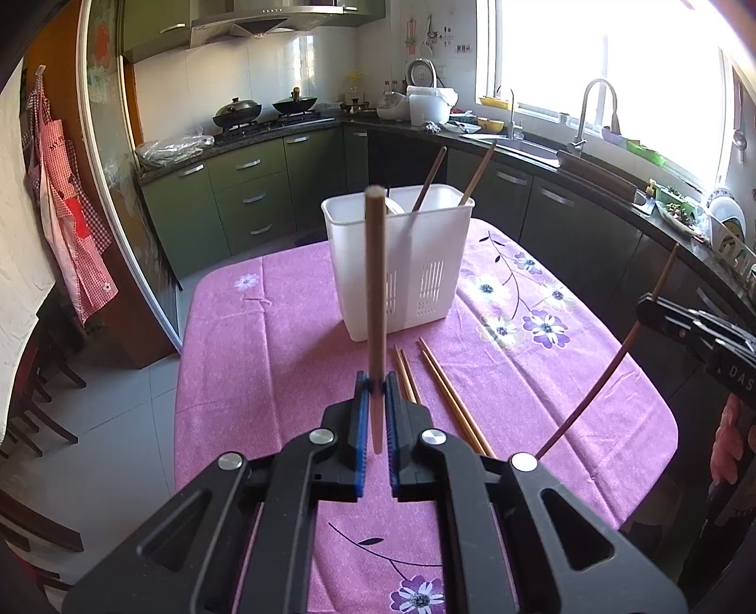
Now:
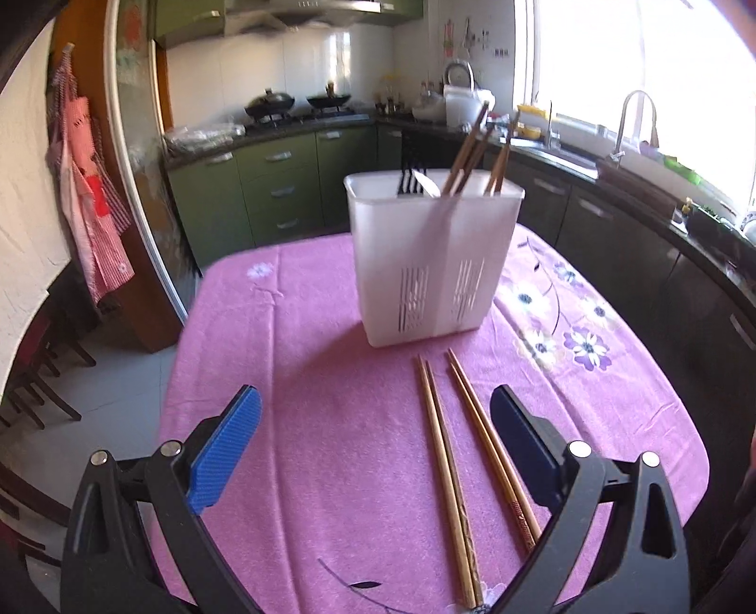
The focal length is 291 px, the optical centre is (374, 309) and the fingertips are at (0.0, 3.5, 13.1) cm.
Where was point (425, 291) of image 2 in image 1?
[395, 291]
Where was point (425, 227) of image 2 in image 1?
[392, 239]
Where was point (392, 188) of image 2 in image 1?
[362, 205]
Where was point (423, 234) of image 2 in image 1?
[390, 244]
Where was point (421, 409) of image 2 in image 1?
[400, 391]
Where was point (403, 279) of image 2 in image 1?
[376, 284]
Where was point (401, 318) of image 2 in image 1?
[377, 316]
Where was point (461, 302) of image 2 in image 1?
[427, 298]
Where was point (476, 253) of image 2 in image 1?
[436, 256]
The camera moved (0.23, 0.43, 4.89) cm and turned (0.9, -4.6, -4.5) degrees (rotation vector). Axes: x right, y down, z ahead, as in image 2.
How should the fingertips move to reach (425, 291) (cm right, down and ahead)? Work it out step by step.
In image 1: (395, 291)
Lens distortion: small
Corrected for the turn = (395, 291) rotated by (-0.9, 4.6, 4.5) degrees = (420, 298)
Disparity in y = 298 − 291 = 7 px, too small to triangulate
Depth by eye ≈ 25.3 cm
Right of the camera = (x − centre x) × depth / focal length = (425 − 374) × 25.3 / 291 = 4.4 cm
Down from the camera = (y − centre y) × depth / focal length = (291 − 309) × 25.3 / 291 = -1.6 cm
From the fingertips = (right, down, depth) − fingertips = (4.4, -1.6, 25.3) − (0.0, 3.5, 13.1) = (4.4, -5.1, 12.2) cm
If I closed now, would that point be between the fingertips? no
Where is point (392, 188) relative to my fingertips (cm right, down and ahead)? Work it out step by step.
In image 1: (362, 205)
Lens distortion: too large to triangulate
Depth by eye ≈ 24.0 cm
Right of the camera ≈ 1.6 cm
Down from the camera ≈ -10.7 cm
From the fingertips = (right, down, depth) − fingertips = (1.6, -10.7, 24.0) − (0.0, 3.5, 13.1) = (1.6, -14.2, 10.9) cm
If I closed now, would that point be between the fingertips? no
